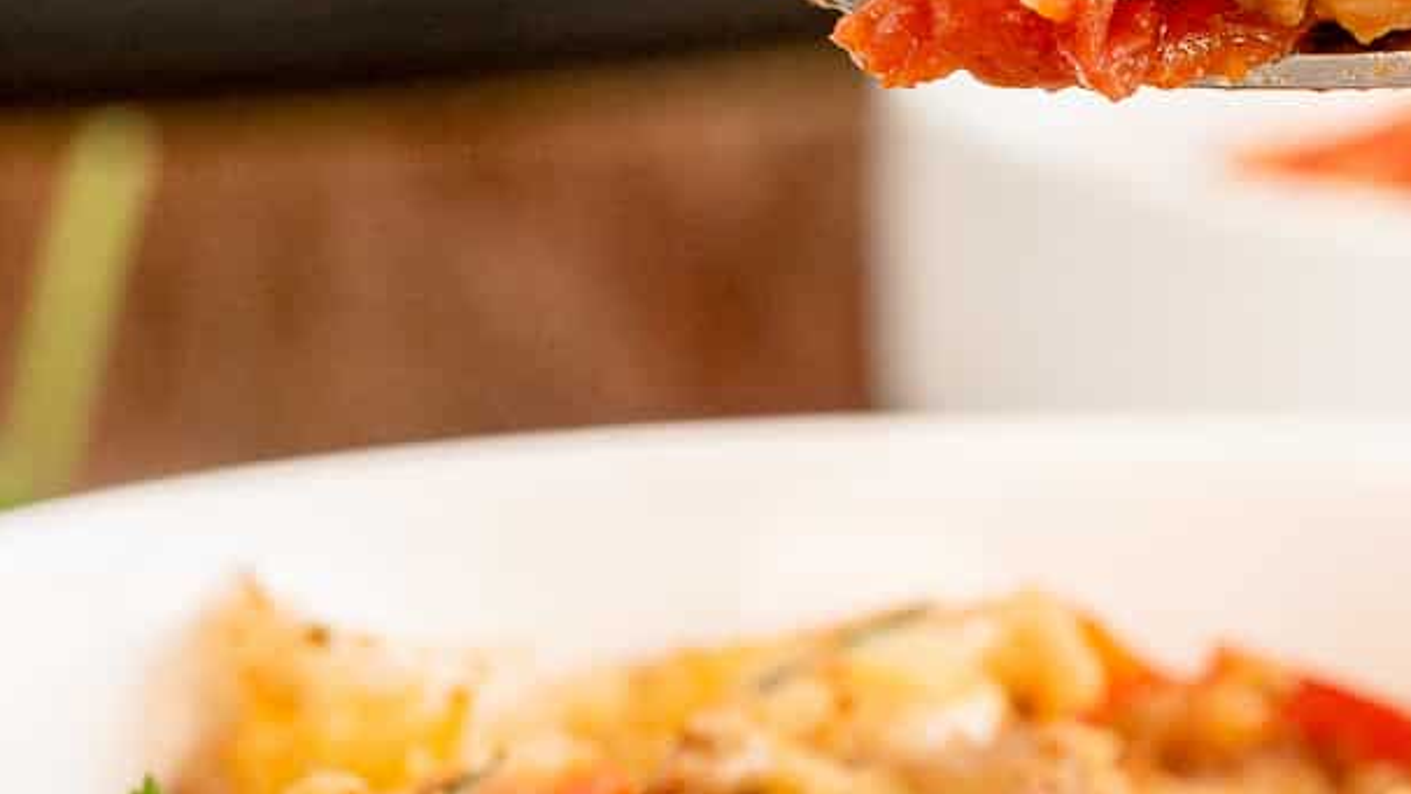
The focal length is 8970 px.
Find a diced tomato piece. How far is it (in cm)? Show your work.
Location: (1053, 19)
Opposite edges: (848, 15), (1288, 33)
Size in the image = √((1288 − 848)² + (33 − 15)²) = 440 px
True size ≈ 2.1 cm
Distance = focal length × true size / size in the image = 8970 × 2.1 / 440 = 42.8 cm
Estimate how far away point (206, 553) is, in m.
0.46
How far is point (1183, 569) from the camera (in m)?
0.49
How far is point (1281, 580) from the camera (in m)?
0.49
